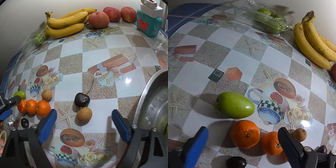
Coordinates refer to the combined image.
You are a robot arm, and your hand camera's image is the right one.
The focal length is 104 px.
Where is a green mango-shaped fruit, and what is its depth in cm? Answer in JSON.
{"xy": [234, 105], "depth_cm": 13.2}
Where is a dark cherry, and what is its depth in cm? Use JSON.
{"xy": [236, 163], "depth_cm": 11.9}
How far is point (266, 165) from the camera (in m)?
0.14
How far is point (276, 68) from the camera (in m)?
0.21
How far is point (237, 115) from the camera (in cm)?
13.6
